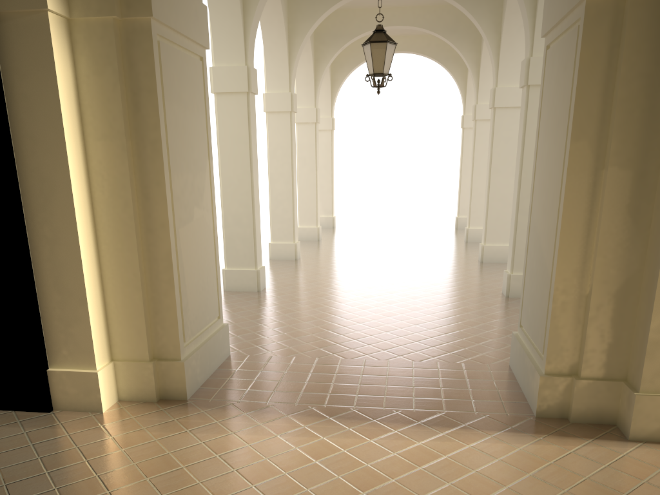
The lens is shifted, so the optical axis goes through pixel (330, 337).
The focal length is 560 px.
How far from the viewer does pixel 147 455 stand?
4777 millimetres

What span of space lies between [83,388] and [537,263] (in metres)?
4.73

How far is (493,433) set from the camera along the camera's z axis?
5121mm

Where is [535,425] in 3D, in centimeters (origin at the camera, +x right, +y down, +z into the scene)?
(192, 82, 526)

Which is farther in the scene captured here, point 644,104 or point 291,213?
point 291,213

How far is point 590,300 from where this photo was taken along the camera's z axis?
16.5ft

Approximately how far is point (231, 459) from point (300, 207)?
14.2 m

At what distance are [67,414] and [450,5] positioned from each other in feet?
51.0

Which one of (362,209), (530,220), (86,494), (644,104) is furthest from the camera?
(362,209)

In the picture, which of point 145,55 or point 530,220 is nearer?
point 145,55

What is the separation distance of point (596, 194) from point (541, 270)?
0.97 meters

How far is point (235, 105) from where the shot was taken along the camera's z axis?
32.8 feet

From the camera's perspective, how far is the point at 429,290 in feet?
35.9

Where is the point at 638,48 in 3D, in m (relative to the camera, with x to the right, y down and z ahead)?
(2.41, -2.25, 4.40)

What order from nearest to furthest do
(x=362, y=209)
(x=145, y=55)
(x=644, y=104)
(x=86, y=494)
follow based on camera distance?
(x=86, y=494) → (x=644, y=104) → (x=145, y=55) → (x=362, y=209)

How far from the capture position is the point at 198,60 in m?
6.04

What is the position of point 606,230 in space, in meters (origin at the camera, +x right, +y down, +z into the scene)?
(2.36, -0.91, 4.82)

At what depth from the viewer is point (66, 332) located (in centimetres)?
545

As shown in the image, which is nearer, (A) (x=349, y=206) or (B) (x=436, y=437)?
(B) (x=436, y=437)

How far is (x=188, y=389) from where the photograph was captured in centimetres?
591

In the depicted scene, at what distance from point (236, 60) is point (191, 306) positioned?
5800mm

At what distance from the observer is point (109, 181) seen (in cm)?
527

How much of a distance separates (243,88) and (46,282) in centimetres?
605
